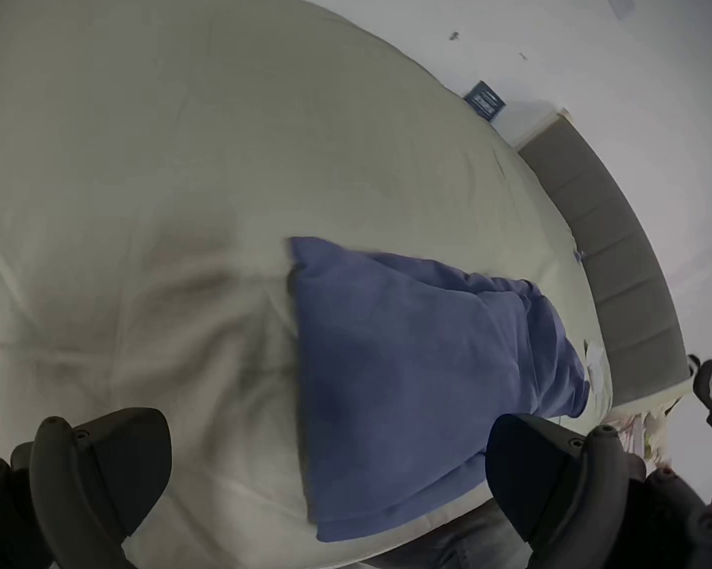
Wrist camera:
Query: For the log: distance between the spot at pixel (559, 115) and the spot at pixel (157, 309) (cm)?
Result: 152.9 cm.
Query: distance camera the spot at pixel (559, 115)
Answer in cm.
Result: 92.5 cm.
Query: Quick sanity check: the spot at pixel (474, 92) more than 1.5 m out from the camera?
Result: No.
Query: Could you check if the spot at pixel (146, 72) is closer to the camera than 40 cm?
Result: Yes.
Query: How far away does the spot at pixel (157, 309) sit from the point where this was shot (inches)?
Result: 4.4 in.
